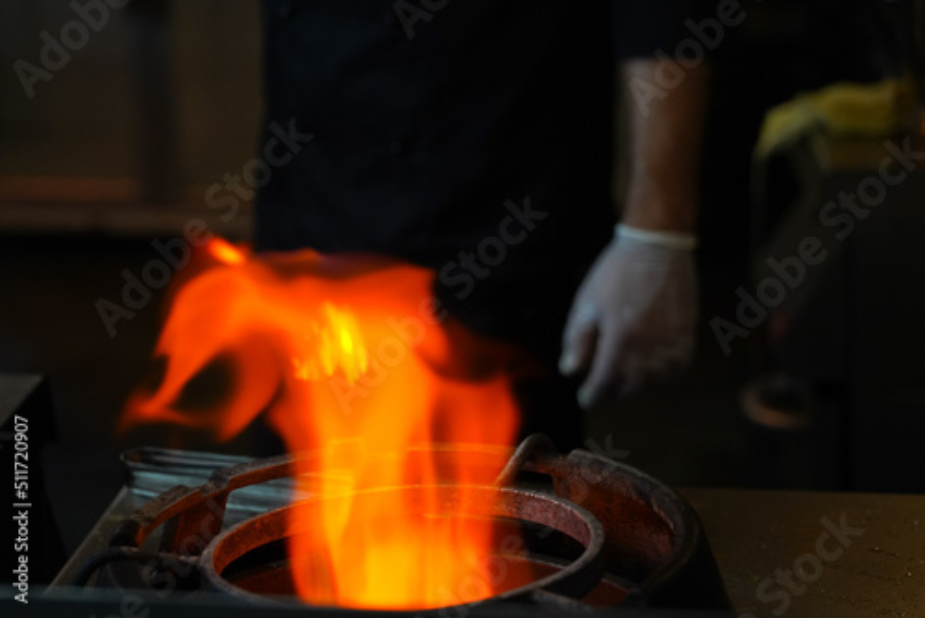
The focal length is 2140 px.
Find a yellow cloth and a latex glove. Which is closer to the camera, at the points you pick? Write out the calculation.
Yellow cloth: at (837, 113), depth ~ 267.6 cm
Latex glove: at (633, 315), depth ~ 192.6 cm
Comparison: 192.6 < 267.6
Closer to the camera: latex glove
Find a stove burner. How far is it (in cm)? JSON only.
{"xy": [570, 535], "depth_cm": 142.9}
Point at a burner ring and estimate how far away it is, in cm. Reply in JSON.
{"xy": [448, 504], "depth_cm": 147.0}
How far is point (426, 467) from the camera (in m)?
1.486
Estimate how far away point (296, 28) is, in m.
2.043
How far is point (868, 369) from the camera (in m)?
2.445
